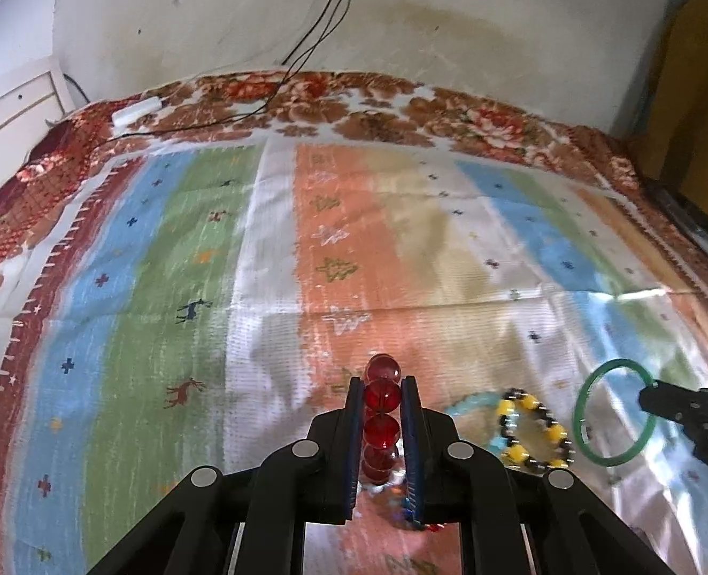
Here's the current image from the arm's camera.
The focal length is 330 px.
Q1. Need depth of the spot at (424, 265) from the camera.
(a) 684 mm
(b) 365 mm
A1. b

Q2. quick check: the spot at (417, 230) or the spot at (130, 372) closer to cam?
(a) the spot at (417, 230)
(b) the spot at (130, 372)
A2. b

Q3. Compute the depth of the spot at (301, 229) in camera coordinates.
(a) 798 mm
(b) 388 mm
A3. b

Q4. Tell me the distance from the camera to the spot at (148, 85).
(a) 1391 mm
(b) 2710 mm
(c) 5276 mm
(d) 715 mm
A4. d

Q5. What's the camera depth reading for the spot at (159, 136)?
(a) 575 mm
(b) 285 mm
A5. a

